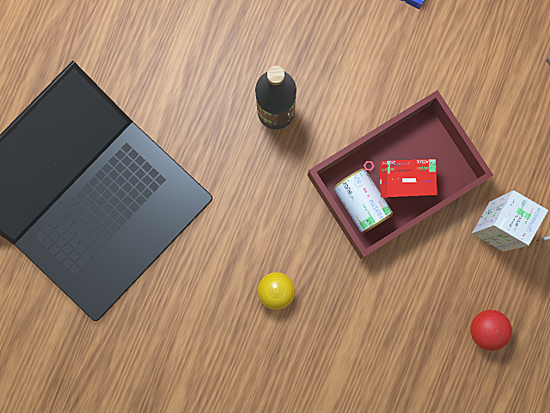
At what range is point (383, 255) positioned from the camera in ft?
6.033

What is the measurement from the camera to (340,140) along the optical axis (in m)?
1.864

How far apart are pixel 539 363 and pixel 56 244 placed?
39.02 inches

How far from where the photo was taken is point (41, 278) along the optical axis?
6.020ft

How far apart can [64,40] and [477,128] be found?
0.869 metres

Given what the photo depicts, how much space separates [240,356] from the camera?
181.8 centimetres

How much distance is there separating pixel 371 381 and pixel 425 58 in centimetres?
66.6

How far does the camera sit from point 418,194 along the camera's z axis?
1774 mm

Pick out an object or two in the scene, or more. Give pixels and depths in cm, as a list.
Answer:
- laptop (90, 192): 184.1 cm
- bottle (276, 98): 165.0 cm

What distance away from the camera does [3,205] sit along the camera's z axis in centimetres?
175.9

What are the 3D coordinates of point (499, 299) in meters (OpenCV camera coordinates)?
(0.450, 0.187, 1.829)

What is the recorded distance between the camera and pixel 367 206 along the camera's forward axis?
5.814 ft

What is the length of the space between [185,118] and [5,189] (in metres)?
0.383

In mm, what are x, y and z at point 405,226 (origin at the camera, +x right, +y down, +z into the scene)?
(252, 39, 1770)

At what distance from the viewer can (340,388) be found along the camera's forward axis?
181.1cm
